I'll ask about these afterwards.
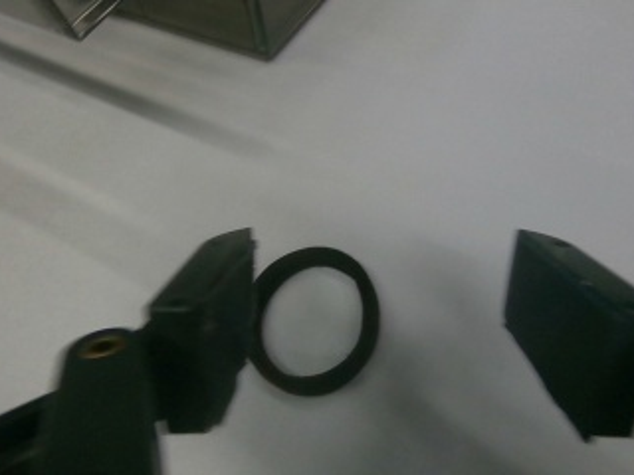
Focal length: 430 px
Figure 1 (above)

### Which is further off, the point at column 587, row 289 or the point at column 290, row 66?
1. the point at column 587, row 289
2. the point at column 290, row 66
2. the point at column 290, row 66

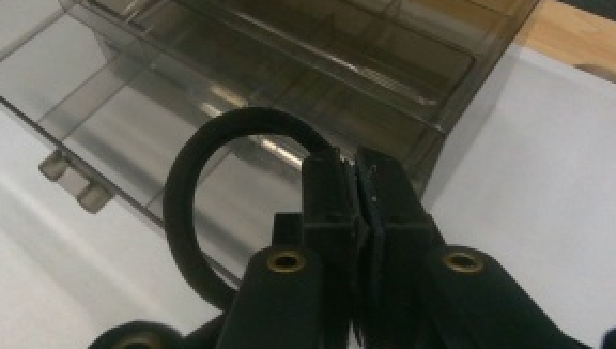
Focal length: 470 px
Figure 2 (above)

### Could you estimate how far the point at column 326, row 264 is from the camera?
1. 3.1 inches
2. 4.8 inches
1. 3.1 inches

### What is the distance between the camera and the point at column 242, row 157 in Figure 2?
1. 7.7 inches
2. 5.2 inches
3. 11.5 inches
3. 11.5 inches

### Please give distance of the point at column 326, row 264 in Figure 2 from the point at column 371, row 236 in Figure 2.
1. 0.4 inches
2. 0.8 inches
1. 0.4 inches

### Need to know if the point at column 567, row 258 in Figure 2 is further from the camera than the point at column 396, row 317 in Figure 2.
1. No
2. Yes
2. Yes

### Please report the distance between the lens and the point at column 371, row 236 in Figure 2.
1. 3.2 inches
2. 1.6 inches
1. 3.2 inches

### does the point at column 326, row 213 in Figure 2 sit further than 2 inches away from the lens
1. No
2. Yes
2. Yes

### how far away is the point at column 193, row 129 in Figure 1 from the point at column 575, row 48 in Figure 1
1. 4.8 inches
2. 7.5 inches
2. 7.5 inches

